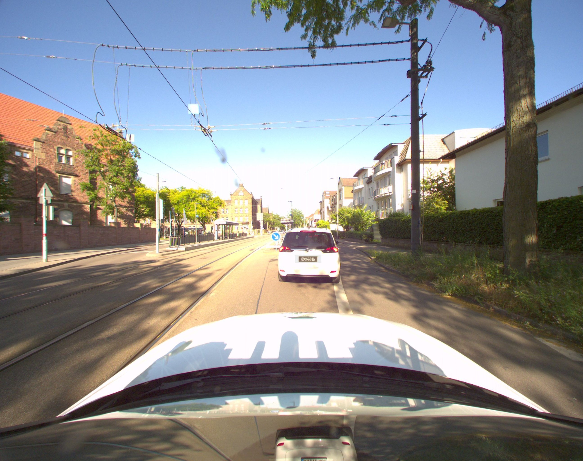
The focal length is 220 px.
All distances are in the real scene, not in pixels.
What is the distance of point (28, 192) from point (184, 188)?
103 feet

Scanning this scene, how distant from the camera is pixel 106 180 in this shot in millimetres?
30925

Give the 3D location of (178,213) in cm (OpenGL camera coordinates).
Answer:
(-2802, 373, -5237)

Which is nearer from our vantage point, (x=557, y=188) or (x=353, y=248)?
(x=557, y=188)

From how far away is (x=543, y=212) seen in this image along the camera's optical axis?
6866 millimetres

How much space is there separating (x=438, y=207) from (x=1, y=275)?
2301 cm

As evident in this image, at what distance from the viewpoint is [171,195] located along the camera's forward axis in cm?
5228

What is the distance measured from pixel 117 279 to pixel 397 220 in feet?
53.5

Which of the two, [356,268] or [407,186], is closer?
[356,268]

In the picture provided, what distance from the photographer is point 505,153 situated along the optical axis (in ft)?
15.5

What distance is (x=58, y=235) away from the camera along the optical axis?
17.9 metres

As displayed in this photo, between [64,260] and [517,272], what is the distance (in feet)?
61.9

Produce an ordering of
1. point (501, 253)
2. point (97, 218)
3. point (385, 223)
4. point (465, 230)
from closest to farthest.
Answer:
point (501, 253) → point (465, 230) → point (385, 223) → point (97, 218)

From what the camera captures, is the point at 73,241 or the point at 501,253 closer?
the point at 501,253

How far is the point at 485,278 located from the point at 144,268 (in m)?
11.7

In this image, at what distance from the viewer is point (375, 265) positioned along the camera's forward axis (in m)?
9.88

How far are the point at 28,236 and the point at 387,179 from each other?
32.9 metres

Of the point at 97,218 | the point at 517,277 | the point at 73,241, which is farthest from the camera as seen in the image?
the point at 97,218

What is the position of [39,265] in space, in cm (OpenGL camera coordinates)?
(-1209, -169, -1031)

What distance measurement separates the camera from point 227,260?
11752mm

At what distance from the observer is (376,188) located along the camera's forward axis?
30.0 meters

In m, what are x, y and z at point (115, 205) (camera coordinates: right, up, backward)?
(-26.36, 3.45, -31.92)

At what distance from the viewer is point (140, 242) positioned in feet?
97.6
